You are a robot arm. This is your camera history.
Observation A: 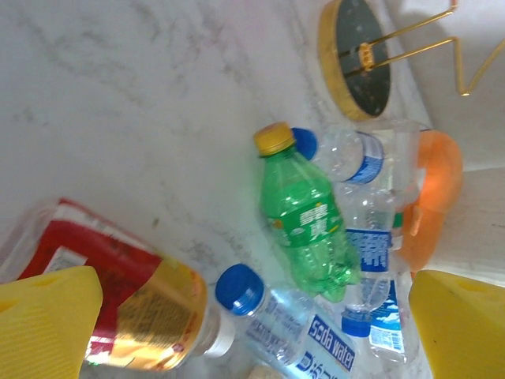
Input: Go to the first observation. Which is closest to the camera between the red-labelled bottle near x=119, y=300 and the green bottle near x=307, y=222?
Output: The red-labelled bottle.
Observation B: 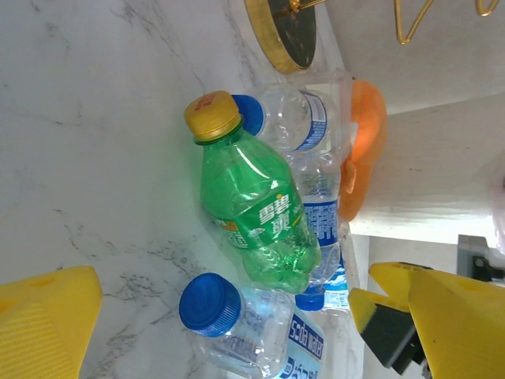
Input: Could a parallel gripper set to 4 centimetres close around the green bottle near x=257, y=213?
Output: No.
